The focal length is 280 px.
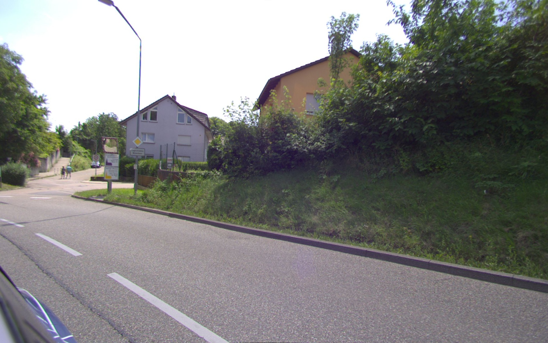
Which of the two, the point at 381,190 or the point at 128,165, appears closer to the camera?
the point at 381,190

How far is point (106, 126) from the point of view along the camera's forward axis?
7944cm

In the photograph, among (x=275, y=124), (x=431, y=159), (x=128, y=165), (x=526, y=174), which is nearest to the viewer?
(x=526, y=174)

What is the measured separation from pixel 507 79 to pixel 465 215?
10.8 feet

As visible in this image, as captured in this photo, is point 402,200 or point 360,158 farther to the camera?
point 360,158

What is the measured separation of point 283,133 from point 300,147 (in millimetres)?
1582

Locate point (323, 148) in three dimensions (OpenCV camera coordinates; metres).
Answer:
(1.76, -0.71, 9.32)

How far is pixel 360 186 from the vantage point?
24.6 ft

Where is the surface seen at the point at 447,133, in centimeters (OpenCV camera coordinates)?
(468, -95, 750)

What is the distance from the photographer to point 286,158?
10053 millimetres

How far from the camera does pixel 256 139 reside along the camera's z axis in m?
11.1

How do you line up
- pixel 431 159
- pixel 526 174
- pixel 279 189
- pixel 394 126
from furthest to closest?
pixel 279 189 > pixel 394 126 > pixel 431 159 > pixel 526 174

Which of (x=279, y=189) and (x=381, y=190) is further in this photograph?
(x=279, y=189)

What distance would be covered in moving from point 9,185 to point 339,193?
28819 millimetres

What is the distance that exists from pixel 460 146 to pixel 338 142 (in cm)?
308

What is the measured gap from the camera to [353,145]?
30.5 ft

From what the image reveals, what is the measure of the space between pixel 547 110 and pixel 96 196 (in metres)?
17.3

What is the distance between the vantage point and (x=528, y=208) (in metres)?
5.05

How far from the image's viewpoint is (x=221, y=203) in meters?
9.81

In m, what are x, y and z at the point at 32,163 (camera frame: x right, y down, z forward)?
(-30.61, -0.84, 36.77)

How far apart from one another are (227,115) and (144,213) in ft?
15.0

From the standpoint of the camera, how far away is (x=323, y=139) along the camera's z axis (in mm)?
10197

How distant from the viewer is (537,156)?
225 inches
